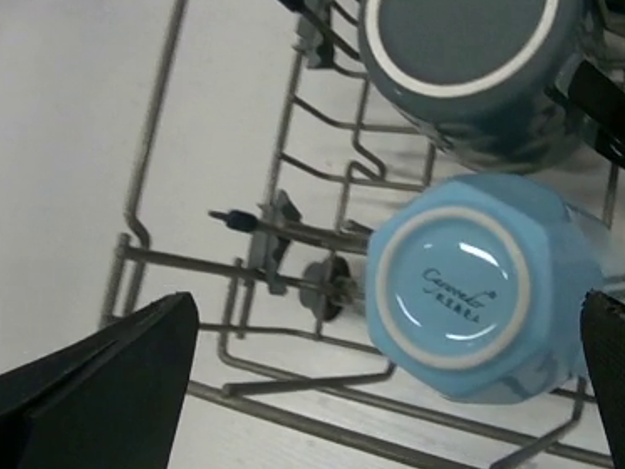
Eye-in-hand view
[request] If the robot must leave behind whichever item appears nearer the bottom of the photo, which of the pale blue cup at 483,272 or the grey-teal mug at 480,25 does it take?
1. the grey-teal mug 2. the pale blue cup
[reply] 1. the grey-teal mug
[request] When the pale blue cup at 483,272 is dragged toward the photo's centre, which side of it trails, right or left?
1. right 2. left
[reply] 1. right
[request] Poking the grey-teal mug at 480,25 so it moves toward the image's vertical centre line: right or left side?
1. left 2. right
[reply] 2. right
